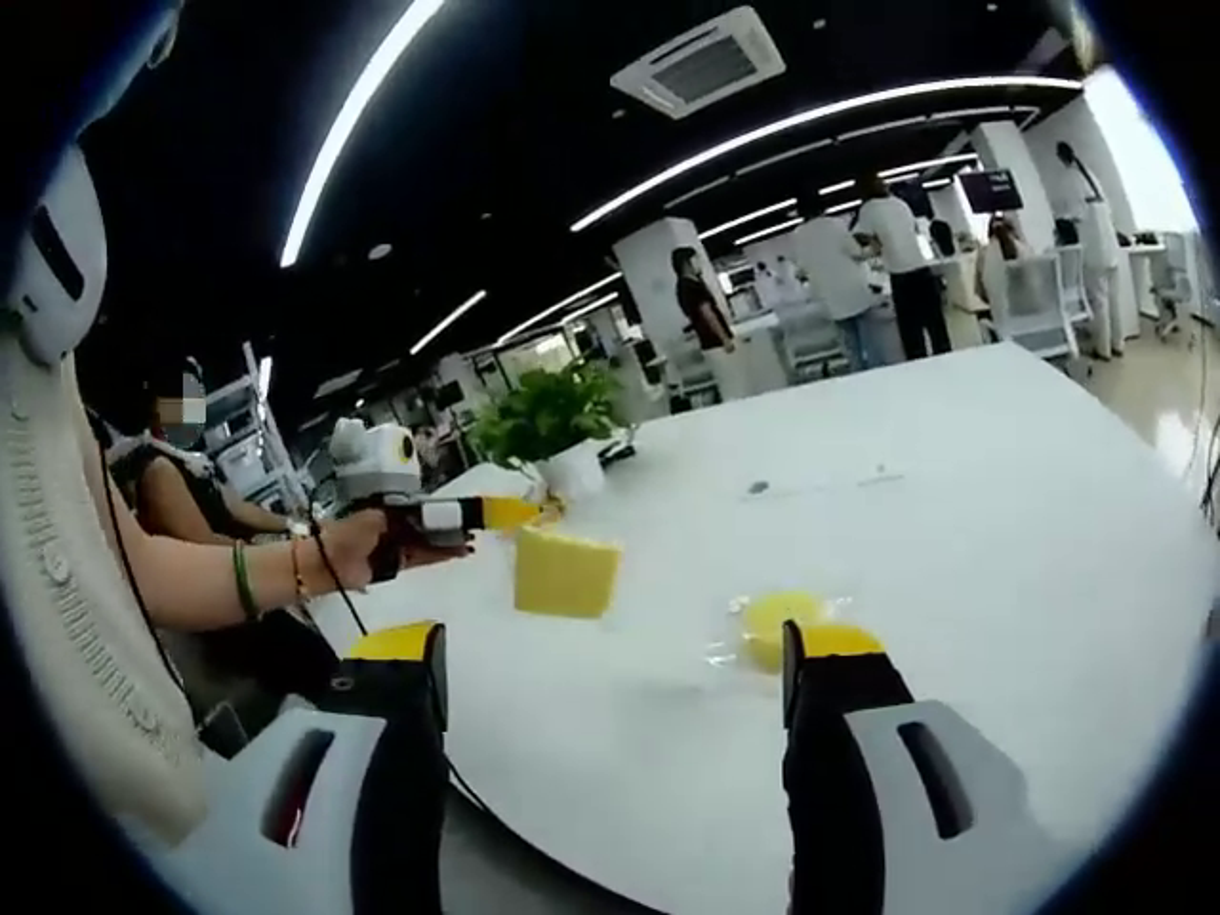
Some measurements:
Q1. With depth measured from the camera, does `depth(the potted plant) > depth(the yellow silicone block @ 565,572)` hold? Answer in JSON.
A1. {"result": "yes"}

Q2. If this photo were flipped upside down, would the yellow silicone block @ 565,572 appear below the potted plant? Answer in JSON.
A2. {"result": "no"}

